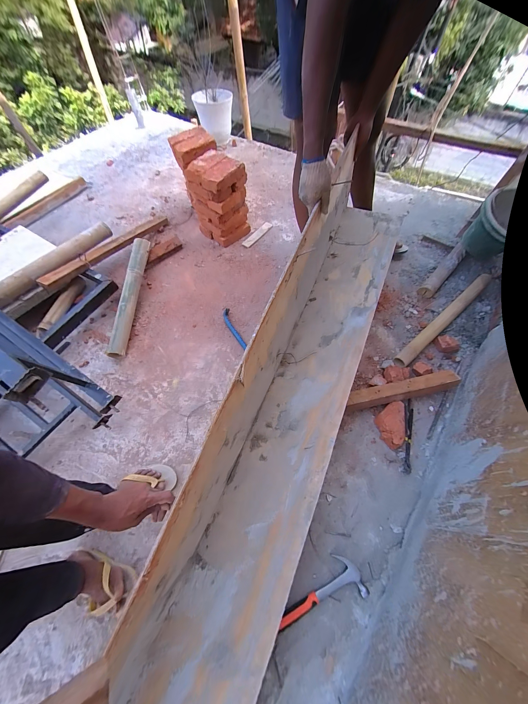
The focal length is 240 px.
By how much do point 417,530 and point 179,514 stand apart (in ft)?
1.967

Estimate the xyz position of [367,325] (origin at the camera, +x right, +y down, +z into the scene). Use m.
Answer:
(0.353, -0.091, 0.810)

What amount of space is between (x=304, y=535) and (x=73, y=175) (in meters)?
2.165

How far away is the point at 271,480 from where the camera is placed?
0.675 m

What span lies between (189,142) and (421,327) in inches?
52.49

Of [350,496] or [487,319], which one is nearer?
[350,496]

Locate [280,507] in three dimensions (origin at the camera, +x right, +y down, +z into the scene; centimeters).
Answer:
(4.5, 42.4, 64.4)

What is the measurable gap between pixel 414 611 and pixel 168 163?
231.5cm

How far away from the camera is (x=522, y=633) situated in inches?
12.08

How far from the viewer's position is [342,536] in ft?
2.283

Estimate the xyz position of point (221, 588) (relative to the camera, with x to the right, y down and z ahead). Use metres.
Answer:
(-0.106, 0.585, 0.586)

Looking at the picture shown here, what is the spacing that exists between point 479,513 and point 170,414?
0.897m

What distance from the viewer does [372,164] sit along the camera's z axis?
117.1 cm

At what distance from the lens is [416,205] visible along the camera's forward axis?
1431mm

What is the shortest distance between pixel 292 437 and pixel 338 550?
1.113 ft

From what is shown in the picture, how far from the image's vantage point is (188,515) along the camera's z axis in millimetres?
468

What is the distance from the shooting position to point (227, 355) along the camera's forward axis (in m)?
1.011

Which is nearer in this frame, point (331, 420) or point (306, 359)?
point (331, 420)

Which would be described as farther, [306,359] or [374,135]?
[374,135]

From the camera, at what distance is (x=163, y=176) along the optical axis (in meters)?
1.538

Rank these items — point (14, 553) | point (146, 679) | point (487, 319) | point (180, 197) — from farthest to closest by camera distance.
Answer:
point (180, 197) → point (487, 319) → point (14, 553) → point (146, 679)

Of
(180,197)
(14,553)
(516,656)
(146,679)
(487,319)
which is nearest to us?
(516,656)

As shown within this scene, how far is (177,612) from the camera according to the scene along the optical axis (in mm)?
576
